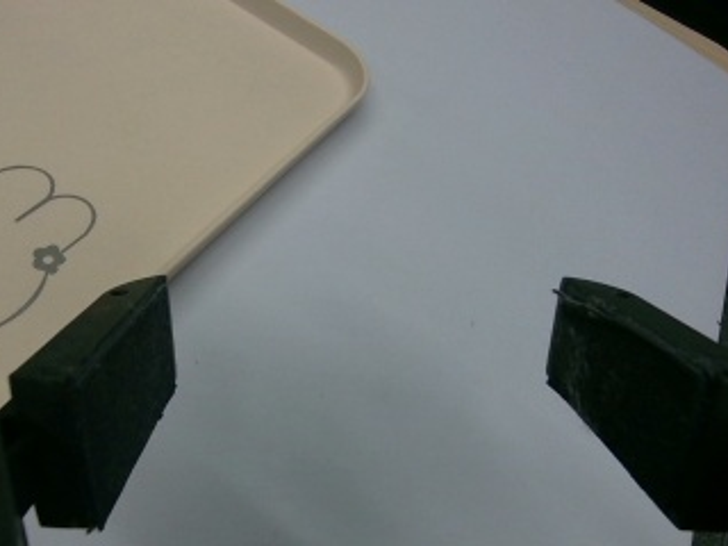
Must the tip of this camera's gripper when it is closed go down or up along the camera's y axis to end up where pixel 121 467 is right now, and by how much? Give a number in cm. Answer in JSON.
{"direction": "down", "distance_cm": 2.4}

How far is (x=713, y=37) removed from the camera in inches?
38.24

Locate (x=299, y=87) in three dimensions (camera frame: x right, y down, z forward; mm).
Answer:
(-34, -96, 255)

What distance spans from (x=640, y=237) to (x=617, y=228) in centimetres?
1.3

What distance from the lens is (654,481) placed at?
78 mm

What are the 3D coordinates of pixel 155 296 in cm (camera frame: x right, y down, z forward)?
(-3.8, 0.4, 8.8)

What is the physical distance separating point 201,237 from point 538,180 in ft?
0.593

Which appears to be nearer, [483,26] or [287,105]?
[287,105]

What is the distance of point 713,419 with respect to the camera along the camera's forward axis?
70 millimetres

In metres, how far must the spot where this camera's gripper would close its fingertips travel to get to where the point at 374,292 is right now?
0.094

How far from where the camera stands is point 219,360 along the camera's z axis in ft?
0.567

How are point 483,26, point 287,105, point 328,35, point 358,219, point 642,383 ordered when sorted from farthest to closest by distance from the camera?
point 483,26
point 328,35
point 287,105
point 358,219
point 642,383

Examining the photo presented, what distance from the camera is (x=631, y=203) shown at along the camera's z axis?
0.284 m

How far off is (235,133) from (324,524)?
0.169m

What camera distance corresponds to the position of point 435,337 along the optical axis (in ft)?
0.669

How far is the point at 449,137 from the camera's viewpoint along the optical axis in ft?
0.885

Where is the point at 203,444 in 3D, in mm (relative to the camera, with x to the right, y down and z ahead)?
(-52, 56, 157)

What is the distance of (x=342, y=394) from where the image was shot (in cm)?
18.0

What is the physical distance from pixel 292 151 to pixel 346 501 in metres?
0.152

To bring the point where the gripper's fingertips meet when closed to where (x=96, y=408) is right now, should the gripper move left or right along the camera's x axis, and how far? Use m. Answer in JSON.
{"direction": "left", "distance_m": 0.036}

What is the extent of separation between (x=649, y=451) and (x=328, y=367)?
119 mm

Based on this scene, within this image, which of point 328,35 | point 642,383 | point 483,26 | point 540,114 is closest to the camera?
point 642,383

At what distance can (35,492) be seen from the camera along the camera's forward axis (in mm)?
64

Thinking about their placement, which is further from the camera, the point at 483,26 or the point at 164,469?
the point at 483,26

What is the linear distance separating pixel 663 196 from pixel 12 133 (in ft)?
1.090

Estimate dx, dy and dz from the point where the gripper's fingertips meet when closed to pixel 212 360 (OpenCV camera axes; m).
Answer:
(-0.053, 0.025, 0.059)

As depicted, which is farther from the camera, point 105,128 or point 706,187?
point 706,187
